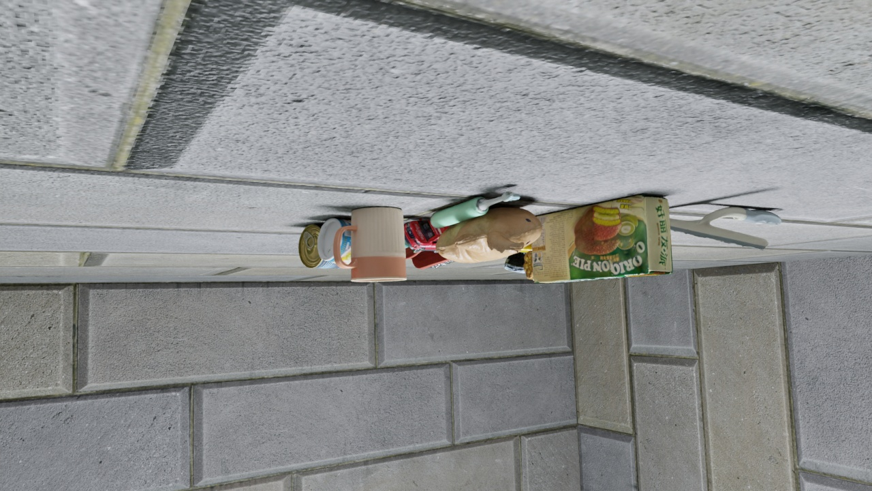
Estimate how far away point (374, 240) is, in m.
0.889
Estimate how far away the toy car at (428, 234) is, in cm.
105.4
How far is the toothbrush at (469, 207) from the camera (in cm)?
87.6
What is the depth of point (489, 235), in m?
0.868
